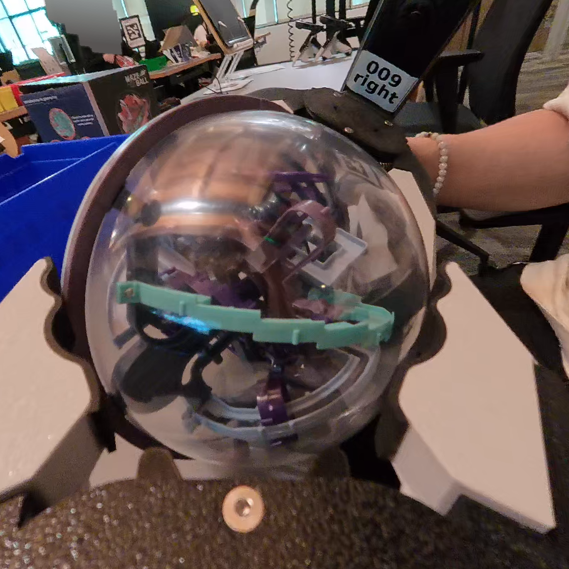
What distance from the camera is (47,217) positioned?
32.0cm

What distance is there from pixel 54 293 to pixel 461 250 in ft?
5.381

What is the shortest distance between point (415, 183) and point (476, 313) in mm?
138

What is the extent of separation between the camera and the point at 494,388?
80mm

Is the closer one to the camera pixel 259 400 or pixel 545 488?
pixel 545 488

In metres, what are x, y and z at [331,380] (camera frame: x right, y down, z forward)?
(0.015, 0.033, 0.119)

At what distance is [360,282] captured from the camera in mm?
120

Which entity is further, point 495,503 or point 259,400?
point 259,400

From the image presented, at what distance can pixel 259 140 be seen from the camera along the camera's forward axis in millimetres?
118

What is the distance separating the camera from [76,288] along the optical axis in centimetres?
10.2

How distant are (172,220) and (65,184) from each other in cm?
32.0

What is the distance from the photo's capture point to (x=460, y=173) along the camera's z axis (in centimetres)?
35.6

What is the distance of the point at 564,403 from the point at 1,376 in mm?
122

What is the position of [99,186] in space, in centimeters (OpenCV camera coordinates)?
(-6.1, -3.2, 10.1)

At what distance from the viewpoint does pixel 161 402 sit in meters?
0.111

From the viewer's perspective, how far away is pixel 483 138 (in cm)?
35.8

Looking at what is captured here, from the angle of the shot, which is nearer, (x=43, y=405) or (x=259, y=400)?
(x=43, y=405)

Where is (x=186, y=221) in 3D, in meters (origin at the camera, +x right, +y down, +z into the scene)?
(-0.033, -0.021, 0.104)

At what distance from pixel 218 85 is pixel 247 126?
148.6 centimetres

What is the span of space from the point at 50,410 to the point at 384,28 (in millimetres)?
244

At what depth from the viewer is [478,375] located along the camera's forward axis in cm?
8.3
